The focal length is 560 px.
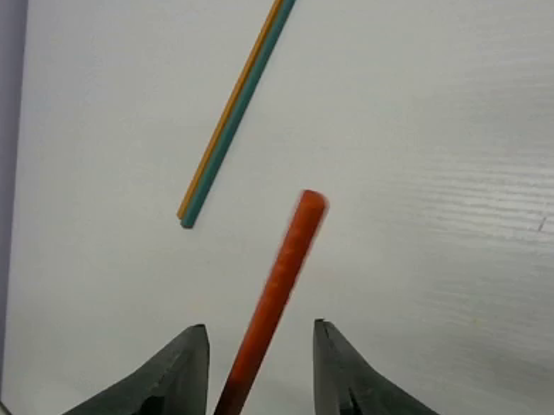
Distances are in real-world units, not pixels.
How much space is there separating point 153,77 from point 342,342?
1.160 feet

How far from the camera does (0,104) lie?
705 millimetres

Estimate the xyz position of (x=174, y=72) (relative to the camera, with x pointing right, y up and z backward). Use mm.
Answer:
(-73, 95, -410)

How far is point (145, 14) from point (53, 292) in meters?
0.29

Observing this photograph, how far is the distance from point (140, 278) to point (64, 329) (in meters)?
0.17

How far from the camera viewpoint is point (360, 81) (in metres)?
0.27

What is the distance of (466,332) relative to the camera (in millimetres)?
215

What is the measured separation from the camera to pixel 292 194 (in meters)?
0.30

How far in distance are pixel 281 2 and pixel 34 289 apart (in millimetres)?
452

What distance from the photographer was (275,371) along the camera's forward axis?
298mm

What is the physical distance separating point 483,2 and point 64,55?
0.48m

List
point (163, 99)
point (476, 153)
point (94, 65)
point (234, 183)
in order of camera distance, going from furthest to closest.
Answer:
point (94, 65) → point (163, 99) → point (234, 183) → point (476, 153)

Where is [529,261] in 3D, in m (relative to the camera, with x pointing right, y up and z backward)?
(0.091, -0.019, -0.199)

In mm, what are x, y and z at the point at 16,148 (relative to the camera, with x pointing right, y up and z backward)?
(-332, 75, -721)

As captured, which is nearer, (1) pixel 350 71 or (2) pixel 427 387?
(2) pixel 427 387

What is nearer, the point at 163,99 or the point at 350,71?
the point at 350,71

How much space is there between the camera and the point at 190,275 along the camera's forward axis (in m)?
0.37

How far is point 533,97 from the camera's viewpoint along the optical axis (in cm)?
20.5

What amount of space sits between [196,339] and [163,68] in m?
0.33

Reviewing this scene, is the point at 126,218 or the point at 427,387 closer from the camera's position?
the point at 427,387

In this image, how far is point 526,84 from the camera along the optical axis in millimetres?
208

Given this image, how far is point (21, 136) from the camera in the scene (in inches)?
27.41

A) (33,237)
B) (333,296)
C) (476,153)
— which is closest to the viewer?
(476,153)
